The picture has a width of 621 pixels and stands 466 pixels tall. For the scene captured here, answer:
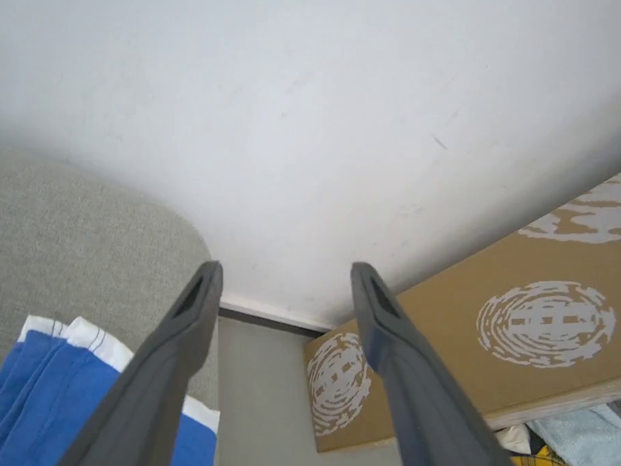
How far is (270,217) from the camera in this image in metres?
0.553

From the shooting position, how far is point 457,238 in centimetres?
67.1

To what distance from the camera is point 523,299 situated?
0.510m

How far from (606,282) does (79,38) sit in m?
0.663

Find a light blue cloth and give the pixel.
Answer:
(590, 429)

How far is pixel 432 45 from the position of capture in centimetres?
36.5

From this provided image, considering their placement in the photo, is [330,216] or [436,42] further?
[330,216]

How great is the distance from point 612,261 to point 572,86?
0.745ft

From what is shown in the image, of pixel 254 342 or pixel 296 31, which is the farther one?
pixel 254 342

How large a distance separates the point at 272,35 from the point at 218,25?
0.053 metres

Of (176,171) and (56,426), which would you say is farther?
(176,171)

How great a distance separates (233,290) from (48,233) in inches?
17.90

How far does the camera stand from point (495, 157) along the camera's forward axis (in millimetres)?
511

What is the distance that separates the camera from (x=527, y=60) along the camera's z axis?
1.295 ft

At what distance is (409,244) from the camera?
2.197 feet

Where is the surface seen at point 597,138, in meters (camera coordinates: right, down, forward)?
(0.423, -0.140, 0.512)

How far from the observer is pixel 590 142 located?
0.519 m

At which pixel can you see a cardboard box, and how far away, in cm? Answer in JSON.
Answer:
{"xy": [536, 313], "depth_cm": 49.0}

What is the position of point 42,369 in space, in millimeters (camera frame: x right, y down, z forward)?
(-158, 81, 186)
